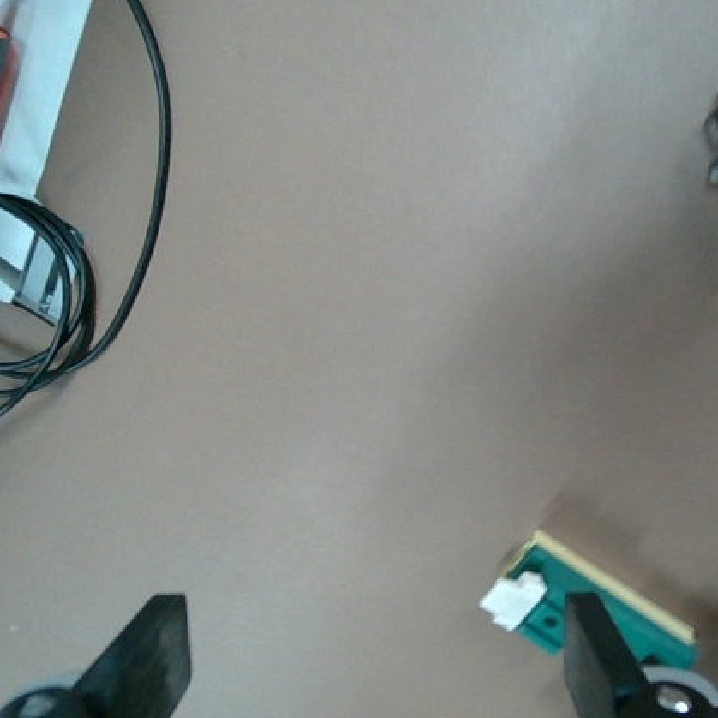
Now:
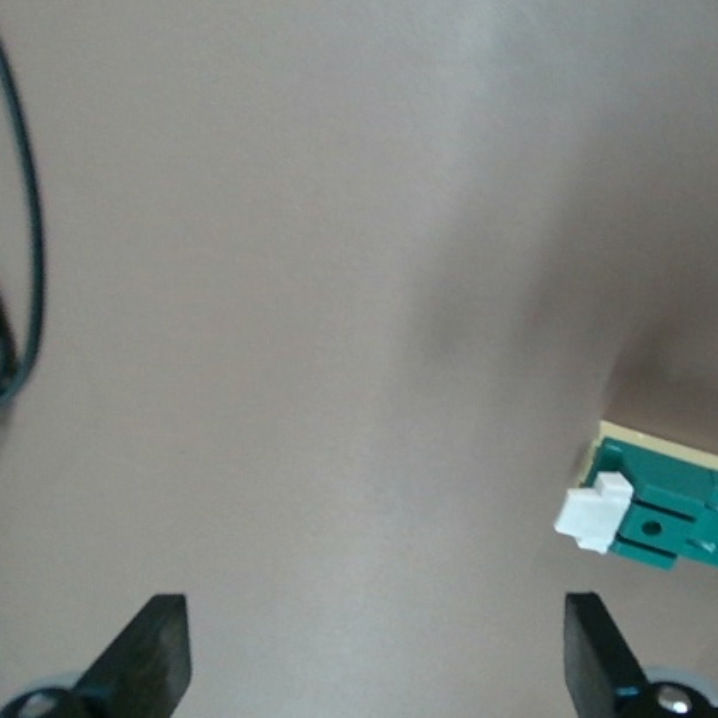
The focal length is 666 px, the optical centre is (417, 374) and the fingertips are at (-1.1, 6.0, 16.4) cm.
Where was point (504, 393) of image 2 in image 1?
[472, 484]
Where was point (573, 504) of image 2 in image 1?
[498, 590]
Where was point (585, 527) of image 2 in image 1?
[502, 608]
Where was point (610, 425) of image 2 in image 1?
[542, 535]
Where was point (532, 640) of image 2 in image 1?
[434, 678]
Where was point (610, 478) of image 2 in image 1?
[531, 578]
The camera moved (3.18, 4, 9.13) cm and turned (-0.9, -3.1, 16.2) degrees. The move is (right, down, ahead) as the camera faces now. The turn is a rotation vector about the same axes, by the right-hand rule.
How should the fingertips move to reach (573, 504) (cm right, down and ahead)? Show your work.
In image 1: (498, 590)
Lens distortion: small
Without the rotation = (498, 590) rotated by (0.9, 3.1, -16.2) degrees = (590, 544)
Shift in y = 544 − 504 = 40 px
Pixels from centre = 544 − 374 = 170 px
Depth = (focal length × move down − pixels from centre × move ahead) / shift = (666 × 4 − 170 × 9.13) / 40 = (2664 − 1552.1) / 40 = 1111.9 / 40 = 27.8 cm
Right of the camera = (x − centre x) × depth / focal length = (573 − 417) × 27.8 / 666 = 6.5 cm
Down from the camera = (y − centre y) × depth / focal length = (504 − 374) × 27.8 / 666 = 5.4 cm
Offset = (right, down, depth) − fingertips = (6.5, 5.4, 27.8) − (-1.1, 6.0, 16.4) = (7.6, -0.6, 11.4) cm
If I closed now, would that point be between the fingertips? no
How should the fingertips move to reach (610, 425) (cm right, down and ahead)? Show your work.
In image 1: (542, 535)
Lens distortion: small
Without the rotation = (542, 535) rotated by (0.9, 3.1, -16.2) degrees = (618, 479)
Shift in y = 479 − 425 = 54 px
Pixels from centre = 479 − 374 = 105 px
Depth = (focal length × move down − pixels from centre × move ahead) / shift = (666 × 4 − 105 × 9.13) / 54 = (2664 − 958.65) / 54 = 1705.35 / 54 = 31.6 cm
Right of the camera = (x − centre x) × depth / focal length = (610 − 417) × 31.6 / 666 = 9.2 cm
Down from the camera = (y − centre y) × depth / focal length = (425 − 374) × 31.6 / 666 = 2.4 cm
Offset = (right, down, depth) − fingertips = (9.2, 2.4, 31.6) − (-1.1, 6.0, 16.4) = (10.3, -3.6, 15.2) cm
If I closed now, would that point be between the fingertips? no
